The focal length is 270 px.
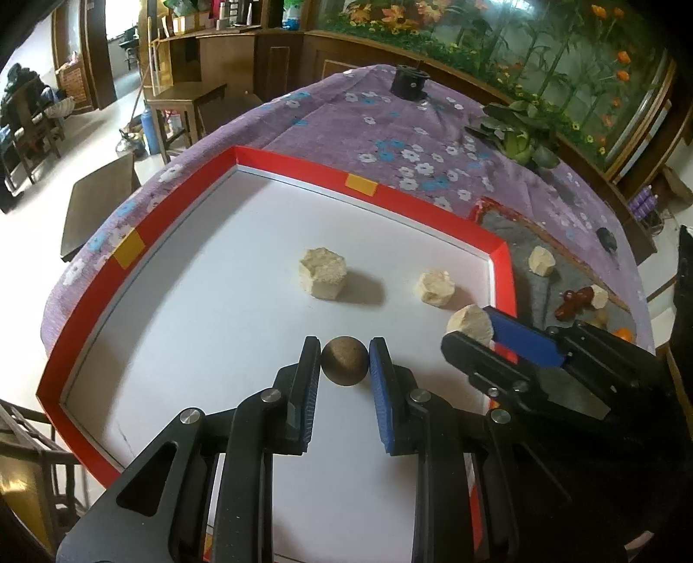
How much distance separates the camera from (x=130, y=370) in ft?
0.38

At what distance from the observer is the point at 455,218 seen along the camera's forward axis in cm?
20.1

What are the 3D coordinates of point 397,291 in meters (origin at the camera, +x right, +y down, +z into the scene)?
(0.037, 0.006, 0.181)

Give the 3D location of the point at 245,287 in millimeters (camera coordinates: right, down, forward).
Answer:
(-62, 3, 162)

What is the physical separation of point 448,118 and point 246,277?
466mm

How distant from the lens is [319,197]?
0.722ft

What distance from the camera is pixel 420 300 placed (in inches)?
7.06

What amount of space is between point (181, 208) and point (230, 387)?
0.14m

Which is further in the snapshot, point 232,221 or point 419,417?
point 232,221

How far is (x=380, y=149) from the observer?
0.957 ft

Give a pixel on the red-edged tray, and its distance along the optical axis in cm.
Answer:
(277, 162), 21.5 cm

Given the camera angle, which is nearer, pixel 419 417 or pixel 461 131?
pixel 419 417

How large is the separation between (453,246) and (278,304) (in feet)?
0.51

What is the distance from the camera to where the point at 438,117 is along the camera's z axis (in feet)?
1.29

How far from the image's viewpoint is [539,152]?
0.32 metres

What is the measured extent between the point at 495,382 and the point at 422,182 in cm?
23.6

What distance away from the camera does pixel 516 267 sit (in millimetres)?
230

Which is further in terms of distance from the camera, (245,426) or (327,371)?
(327,371)

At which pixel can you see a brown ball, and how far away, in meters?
(344, 360), 0.112 meters
